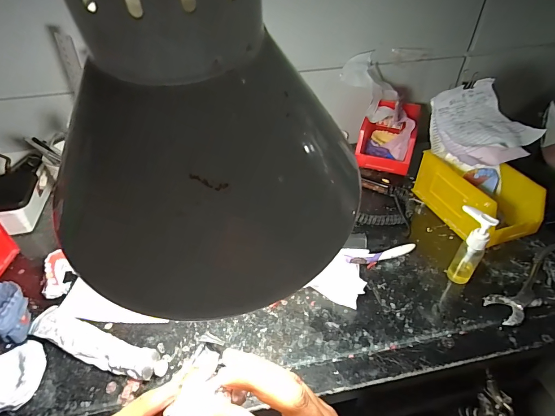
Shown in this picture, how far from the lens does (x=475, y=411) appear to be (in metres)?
0.47

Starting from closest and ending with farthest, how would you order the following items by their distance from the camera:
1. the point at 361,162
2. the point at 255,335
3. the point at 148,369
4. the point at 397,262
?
1. the point at 148,369
2. the point at 255,335
3. the point at 397,262
4. the point at 361,162

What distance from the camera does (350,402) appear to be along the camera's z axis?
0.43 m

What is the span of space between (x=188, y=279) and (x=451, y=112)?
0.51 meters

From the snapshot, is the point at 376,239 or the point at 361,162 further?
the point at 361,162

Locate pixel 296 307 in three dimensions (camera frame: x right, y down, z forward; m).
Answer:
(0.025, 0.131, 0.440)

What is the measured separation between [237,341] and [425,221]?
36.4 cm

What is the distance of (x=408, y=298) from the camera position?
446 mm

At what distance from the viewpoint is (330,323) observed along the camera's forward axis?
0.42 metres

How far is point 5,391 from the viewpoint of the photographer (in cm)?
34.4

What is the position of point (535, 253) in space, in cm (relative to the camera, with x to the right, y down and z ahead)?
(38.4, 6.8, 49.9)

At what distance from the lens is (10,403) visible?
33.4cm

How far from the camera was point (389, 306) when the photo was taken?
438 millimetres

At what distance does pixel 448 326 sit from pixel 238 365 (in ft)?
0.99

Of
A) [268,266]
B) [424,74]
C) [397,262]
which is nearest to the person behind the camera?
[268,266]

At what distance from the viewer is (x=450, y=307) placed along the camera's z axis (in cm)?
44.4

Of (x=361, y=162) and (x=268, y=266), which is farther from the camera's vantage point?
(x=361, y=162)

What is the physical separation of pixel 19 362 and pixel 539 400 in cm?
73.1

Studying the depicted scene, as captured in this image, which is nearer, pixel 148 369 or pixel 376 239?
pixel 148 369

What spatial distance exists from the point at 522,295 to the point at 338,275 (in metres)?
0.24

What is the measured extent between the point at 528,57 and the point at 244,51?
2.759 feet

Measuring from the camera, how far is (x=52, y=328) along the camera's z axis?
0.40m

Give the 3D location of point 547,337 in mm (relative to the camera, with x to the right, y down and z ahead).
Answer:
(325, 157, 403)
